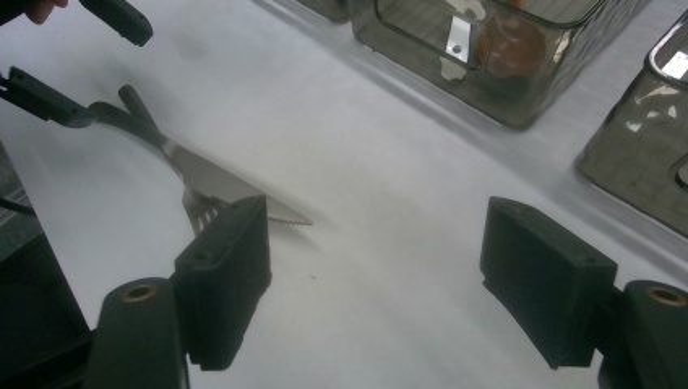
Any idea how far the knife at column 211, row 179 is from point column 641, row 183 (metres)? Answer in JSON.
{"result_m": 0.234}
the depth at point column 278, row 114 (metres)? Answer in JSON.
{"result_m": 0.256}
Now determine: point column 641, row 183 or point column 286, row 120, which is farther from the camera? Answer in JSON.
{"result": "point column 286, row 120"}
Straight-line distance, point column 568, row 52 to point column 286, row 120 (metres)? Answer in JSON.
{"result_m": 0.172}
